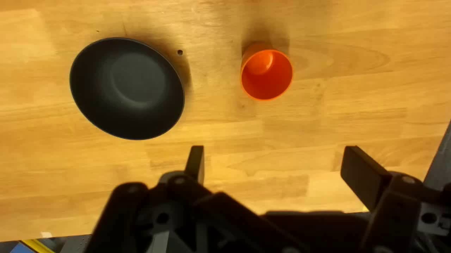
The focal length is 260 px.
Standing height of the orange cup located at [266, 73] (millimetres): 81
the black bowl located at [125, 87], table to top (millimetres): 58
